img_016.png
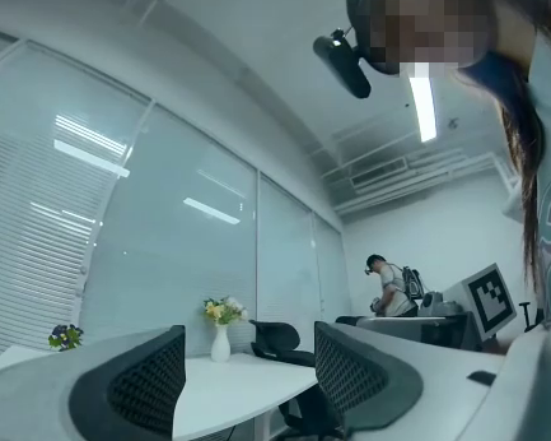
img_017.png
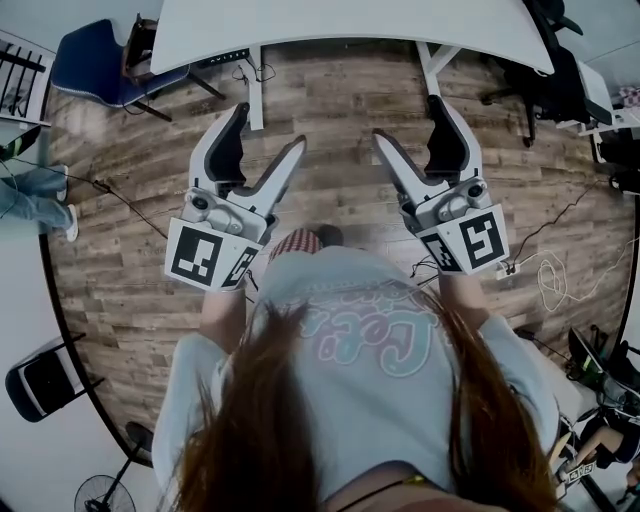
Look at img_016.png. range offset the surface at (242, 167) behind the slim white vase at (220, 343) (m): 0.84
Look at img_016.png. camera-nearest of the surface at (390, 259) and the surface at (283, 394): surface at (283, 394)
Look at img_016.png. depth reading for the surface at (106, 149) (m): 0.77
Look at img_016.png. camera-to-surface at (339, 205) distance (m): 3.39
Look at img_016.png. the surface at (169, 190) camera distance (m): 1.04
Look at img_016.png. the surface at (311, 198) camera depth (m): 2.71
